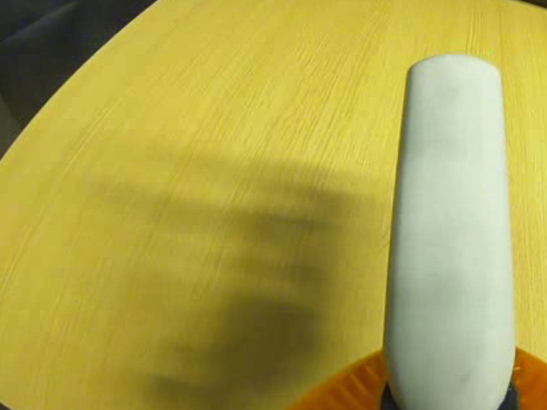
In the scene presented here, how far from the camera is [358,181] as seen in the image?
0.349 m

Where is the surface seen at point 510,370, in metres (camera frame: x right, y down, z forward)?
(0.060, 0.055, 0.097)

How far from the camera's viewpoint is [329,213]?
33.4 centimetres

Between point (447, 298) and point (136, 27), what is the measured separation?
56.3cm

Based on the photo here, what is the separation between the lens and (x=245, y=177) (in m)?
0.362

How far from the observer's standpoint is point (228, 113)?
0.407m

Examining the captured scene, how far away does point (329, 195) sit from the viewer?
1.130 ft

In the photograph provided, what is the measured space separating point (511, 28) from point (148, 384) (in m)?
0.630

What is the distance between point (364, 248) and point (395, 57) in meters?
0.272

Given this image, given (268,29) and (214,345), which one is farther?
(268,29)

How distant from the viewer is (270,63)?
1.477 ft

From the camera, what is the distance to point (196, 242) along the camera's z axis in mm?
330

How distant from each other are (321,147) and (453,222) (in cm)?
27.1

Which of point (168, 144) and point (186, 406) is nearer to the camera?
point (186, 406)

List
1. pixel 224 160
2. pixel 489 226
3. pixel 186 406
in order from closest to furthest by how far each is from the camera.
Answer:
pixel 489 226 → pixel 186 406 → pixel 224 160

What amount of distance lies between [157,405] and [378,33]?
49.5 cm

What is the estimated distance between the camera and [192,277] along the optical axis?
31.4cm

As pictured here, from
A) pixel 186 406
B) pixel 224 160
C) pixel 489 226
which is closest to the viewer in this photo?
pixel 489 226

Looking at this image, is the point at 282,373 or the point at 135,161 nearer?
the point at 282,373

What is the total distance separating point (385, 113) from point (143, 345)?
0.317 meters

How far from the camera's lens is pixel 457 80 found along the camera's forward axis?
0.132 meters

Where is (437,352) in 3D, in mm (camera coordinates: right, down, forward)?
(39, 45, 99)

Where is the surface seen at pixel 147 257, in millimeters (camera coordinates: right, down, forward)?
(-103, 47, 326)
